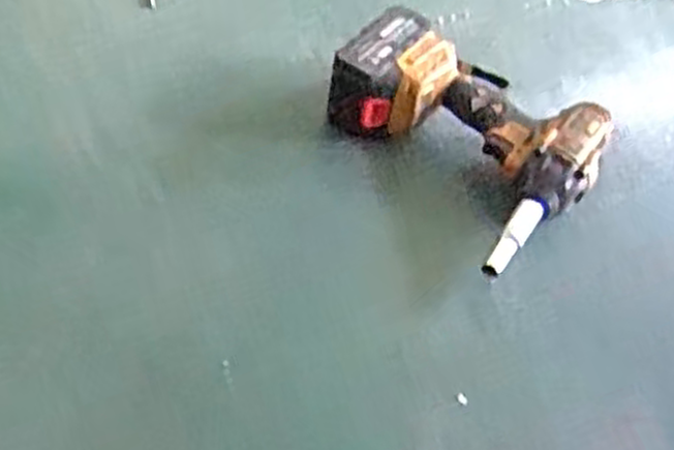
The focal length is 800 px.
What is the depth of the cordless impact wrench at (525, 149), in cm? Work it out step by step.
Edges: (370, 22), (568, 209)
Physical size across the view ≈ 24.6 cm
Apparent size = √((568 - 370)² + (209 - 22)²) = 272 px
Distance from the camera = focal length · physical size / apparent size = 800 · 24.6 / 272 = 72.4 cm
